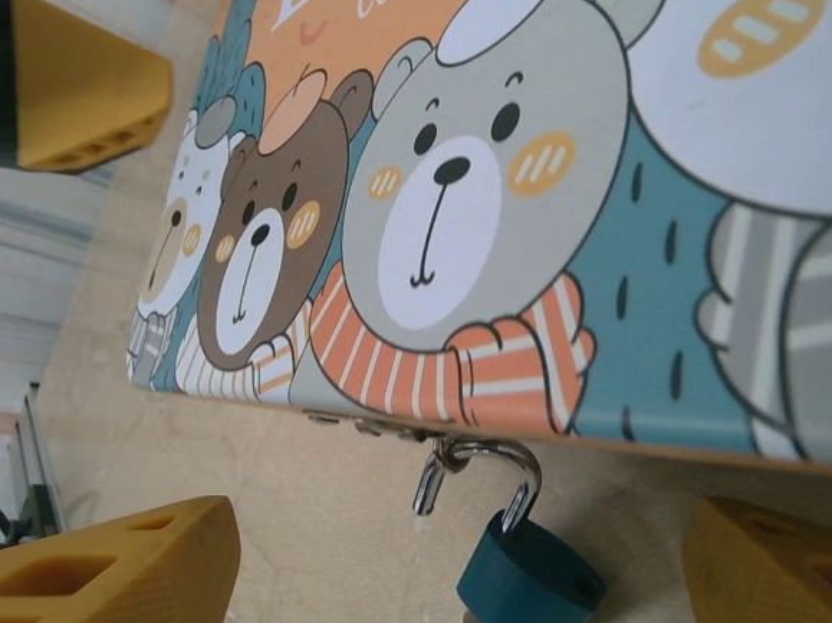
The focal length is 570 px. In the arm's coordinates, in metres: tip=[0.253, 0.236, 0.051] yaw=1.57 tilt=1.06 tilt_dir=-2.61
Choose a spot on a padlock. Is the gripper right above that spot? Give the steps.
Padlock: at (530, 589)
Going straight down, the gripper lands at: (546, 527)
Offset right in the image ≈ 0.000 m
Offset up in the image ≈ -0.011 m
Image right, in the arm's axes = (cos(yaw), sin(yaw)) = (cos(1.57), sin(1.57)) = (0.001, 1.000)
Image up, in the arm's axes = (-sin(yaw), cos(yaw)) = (-1.000, 0.001)
Move = offset right · image right + offset up · image up = 0.000 · (0.001, 1.000) + (-0.011) · (-1.000, 0.001) = (0.011, 0.000) m
New position = tip + move = (0.253, 0.236) + (0.011, 0.000) = (0.264, 0.236) m
Distance to move = √(0.011² + 0.000²) = 0.011 m
Lined up (within 0.02 m)? 0.011 < 0.02, so yes
